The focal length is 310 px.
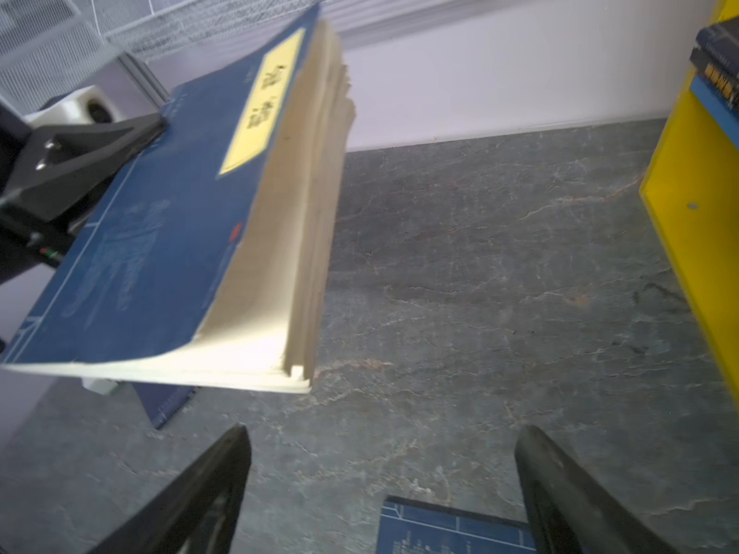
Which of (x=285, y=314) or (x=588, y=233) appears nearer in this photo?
(x=285, y=314)

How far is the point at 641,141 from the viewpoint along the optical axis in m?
0.42

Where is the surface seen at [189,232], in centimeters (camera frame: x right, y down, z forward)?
(-7.5, -1.7, 13.2)

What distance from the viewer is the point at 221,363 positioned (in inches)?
4.74

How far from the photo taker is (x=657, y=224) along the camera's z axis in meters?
0.35

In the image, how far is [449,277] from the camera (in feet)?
1.34

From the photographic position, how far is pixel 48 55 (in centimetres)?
46.4

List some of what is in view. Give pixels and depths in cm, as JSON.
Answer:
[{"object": "held book", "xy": [164, 230], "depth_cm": 14.3}]

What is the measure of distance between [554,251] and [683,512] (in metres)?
0.24

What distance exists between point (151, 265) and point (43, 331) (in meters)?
0.06

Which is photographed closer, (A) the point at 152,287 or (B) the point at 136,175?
(A) the point at 152,287

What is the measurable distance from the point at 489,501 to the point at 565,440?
0.08 m

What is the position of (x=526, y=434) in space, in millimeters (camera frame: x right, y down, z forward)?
(44, 41, 87)

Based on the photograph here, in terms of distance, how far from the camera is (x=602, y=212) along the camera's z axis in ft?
1.26

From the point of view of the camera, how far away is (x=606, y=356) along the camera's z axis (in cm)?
29.9

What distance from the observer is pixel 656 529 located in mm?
230

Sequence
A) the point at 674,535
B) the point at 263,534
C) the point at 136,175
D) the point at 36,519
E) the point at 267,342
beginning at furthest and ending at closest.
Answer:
the point at 36,519, the point at 263,534, the point at 674,535, the point at 136,175, the point at 267,342

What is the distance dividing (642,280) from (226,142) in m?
0.41
